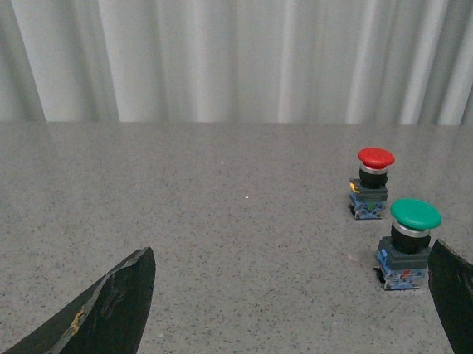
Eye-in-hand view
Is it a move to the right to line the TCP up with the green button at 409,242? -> yes
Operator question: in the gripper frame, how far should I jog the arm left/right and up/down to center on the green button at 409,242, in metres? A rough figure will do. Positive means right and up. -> 0.11, -0.11
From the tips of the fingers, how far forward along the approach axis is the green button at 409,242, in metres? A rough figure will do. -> 0.13
